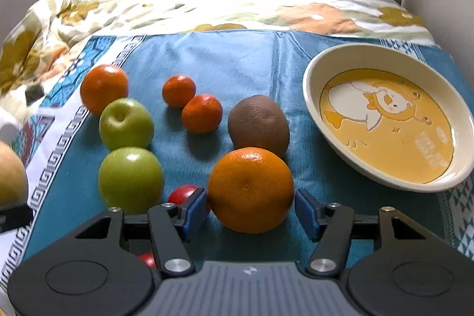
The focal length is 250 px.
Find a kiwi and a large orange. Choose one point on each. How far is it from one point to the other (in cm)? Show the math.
Kiwi: at (258, 123), depth ~ 20.0 cm
Large orange: at (250, 188), depth ~ 12.8 cm
Difference across the image ~ 3.7 cm
Depth difference = 20.0 - 12.8 = 7.2 cm
Total distance = sqrt(difference across the image**2 + depth difference**2) = sqrt(3.7**2 + 7.2**2) = 8.1 cm
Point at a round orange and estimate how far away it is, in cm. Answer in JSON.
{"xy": [105, 84], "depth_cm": 23.5}
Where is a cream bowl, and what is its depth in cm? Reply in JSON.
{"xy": [335, 60], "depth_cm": 26.8}
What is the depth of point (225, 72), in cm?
29.9
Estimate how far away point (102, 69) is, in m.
0.239
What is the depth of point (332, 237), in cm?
7.2
